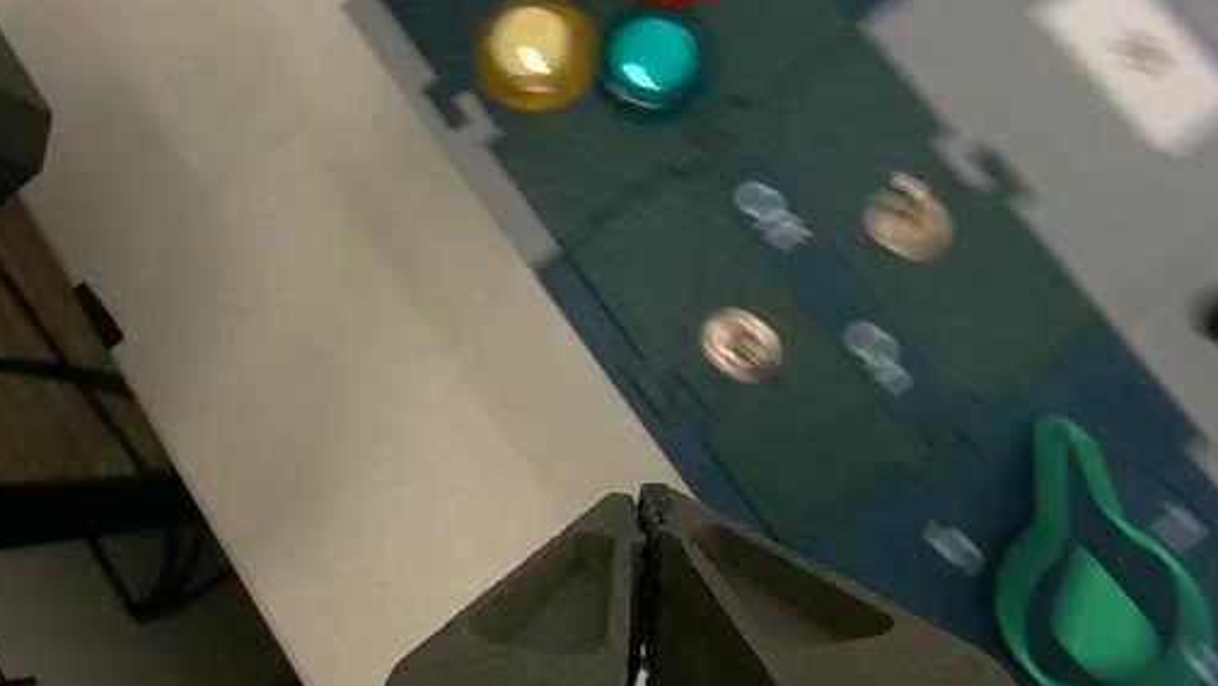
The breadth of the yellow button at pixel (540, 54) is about 3.1 cm.
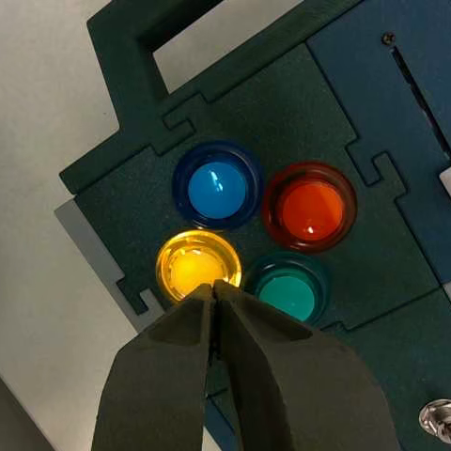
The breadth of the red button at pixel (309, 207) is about 3.3 cm.
